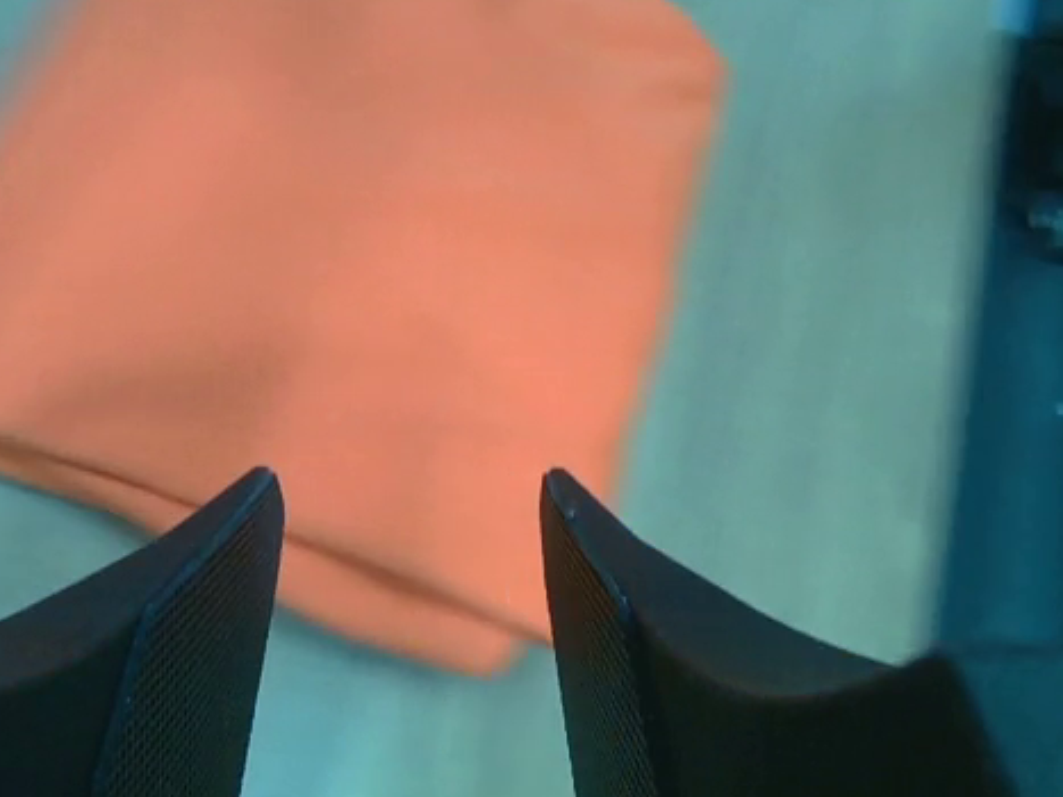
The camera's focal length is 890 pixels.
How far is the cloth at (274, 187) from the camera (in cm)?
28.7
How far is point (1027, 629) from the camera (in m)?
0.396
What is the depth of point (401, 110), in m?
0.301
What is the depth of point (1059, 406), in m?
0.440
